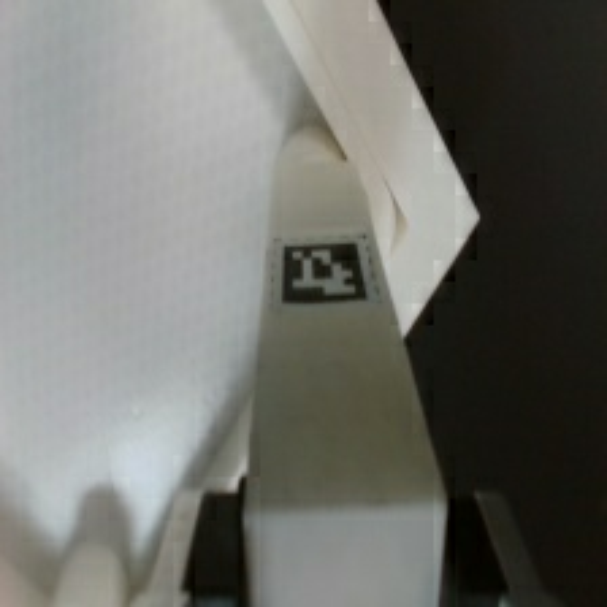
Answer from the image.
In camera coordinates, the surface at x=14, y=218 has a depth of 7.2 in.
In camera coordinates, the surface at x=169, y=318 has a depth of 7.9 in.
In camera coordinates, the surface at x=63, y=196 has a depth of 7.2 in.
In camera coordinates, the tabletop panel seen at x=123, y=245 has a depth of 7.5 in.
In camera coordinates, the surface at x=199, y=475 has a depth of 8.7 in.
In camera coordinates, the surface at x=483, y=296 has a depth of 8.3 in.
